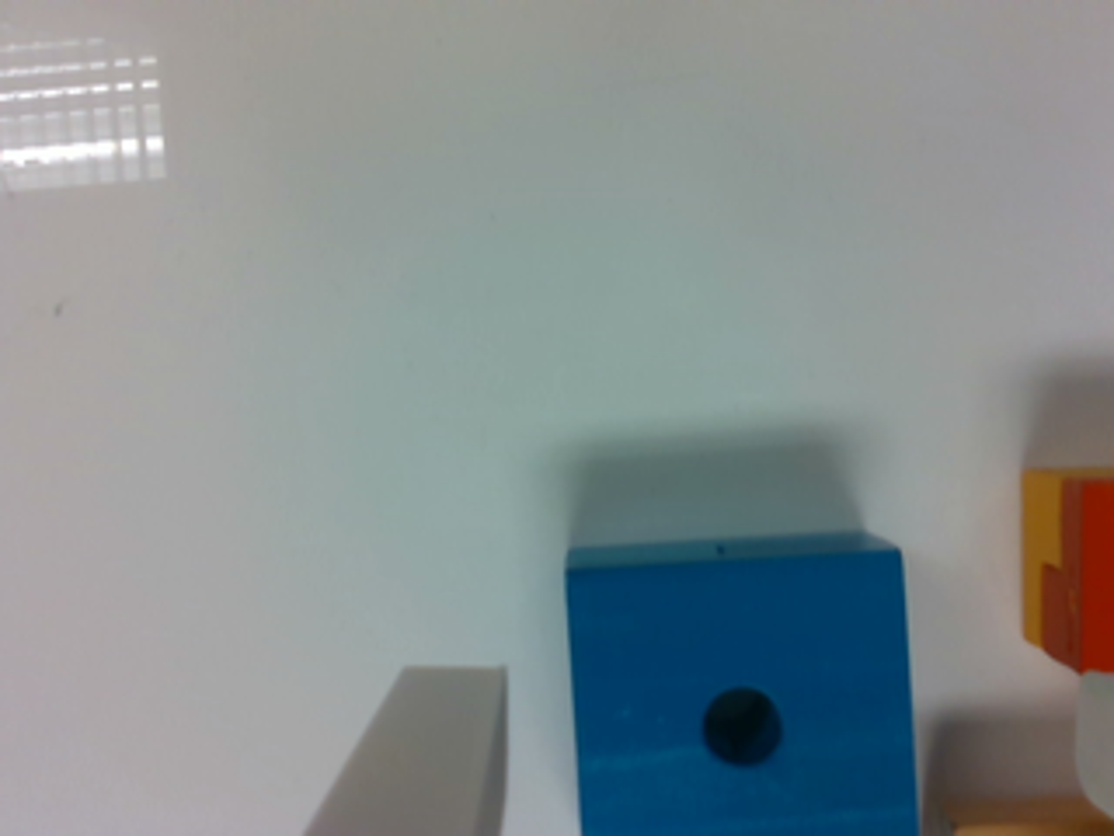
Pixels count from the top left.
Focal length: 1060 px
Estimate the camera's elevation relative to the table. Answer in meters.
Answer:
approximately 0.249 m
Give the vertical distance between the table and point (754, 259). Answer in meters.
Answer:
approximately 0.000 m
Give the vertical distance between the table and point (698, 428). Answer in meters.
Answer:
approximately 0.000 m
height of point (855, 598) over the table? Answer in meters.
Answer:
approximately 0.030 m
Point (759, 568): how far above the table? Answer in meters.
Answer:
approximately 0.030 m
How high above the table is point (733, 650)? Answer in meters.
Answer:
approximately 0.030 m
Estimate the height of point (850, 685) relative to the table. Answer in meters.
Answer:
approximately 0.030 m
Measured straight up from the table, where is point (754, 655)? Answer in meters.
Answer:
approximately 0.030 m
